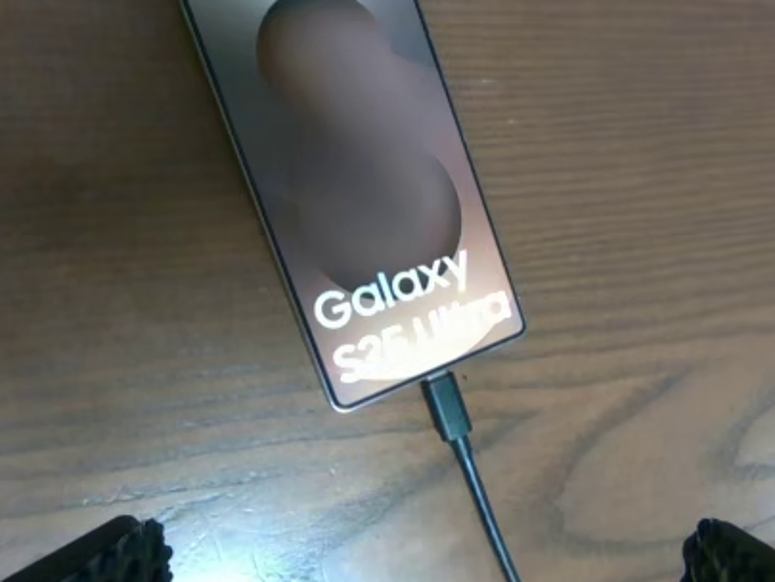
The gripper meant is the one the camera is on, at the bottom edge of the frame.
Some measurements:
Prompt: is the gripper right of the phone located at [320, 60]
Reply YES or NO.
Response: YES

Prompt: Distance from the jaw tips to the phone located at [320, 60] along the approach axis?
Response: 15.1 cm

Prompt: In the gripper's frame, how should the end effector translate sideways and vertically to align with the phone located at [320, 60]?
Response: left by 3.4 cm / up by 6.4 cm

